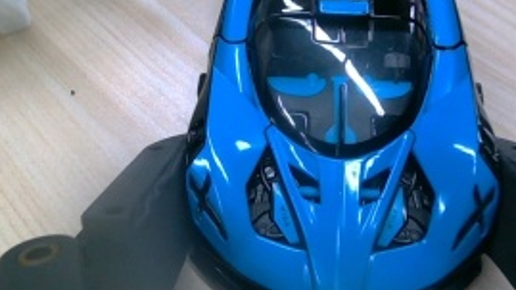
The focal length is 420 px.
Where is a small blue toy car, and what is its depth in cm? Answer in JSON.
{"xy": [344, 193], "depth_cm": 7.6}
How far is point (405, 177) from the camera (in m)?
0.08
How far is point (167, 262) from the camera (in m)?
0.07
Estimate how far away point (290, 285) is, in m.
0.08
